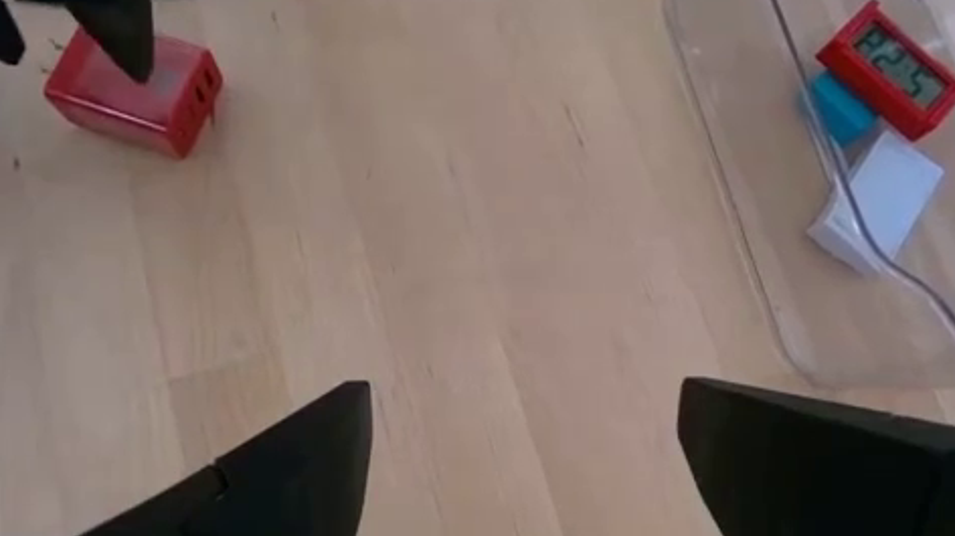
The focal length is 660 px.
TCP lateral offset to the teal block @ (834,104):
Right: 6.6 inches.
depth at the teal block @ (834,104):
12.6 inches.
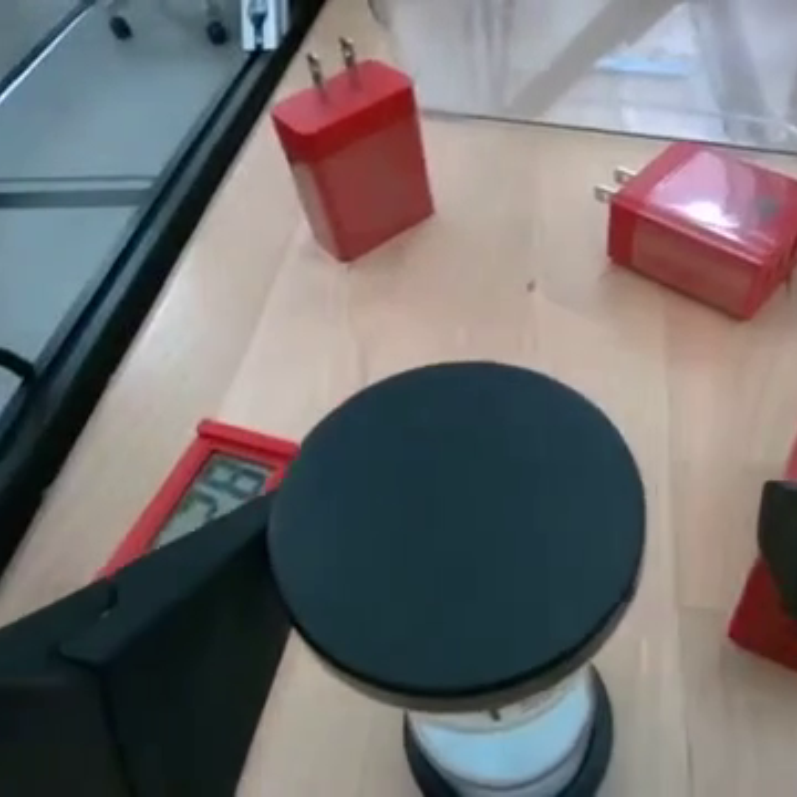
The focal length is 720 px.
TCP lateral offset to the top cap @ (459,528):
Left: 0.5 inches.
depth at the top cap @ (459,528):
3.2 inches.
